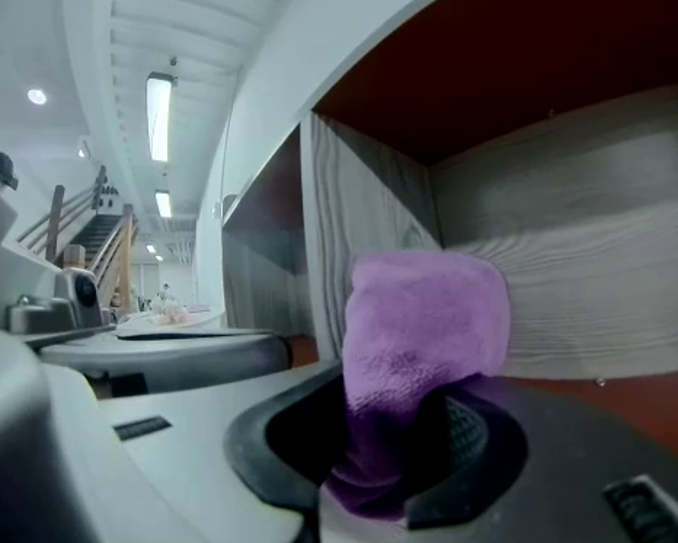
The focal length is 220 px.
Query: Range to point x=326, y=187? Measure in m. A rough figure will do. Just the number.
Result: 0.12
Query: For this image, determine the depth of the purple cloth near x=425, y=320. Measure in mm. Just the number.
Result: 79
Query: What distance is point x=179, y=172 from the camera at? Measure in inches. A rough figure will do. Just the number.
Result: 112
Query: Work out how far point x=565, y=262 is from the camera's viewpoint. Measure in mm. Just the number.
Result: 107
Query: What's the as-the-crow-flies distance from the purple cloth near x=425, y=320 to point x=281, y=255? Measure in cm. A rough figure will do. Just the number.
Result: 38
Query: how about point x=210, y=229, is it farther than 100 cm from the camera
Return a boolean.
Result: true
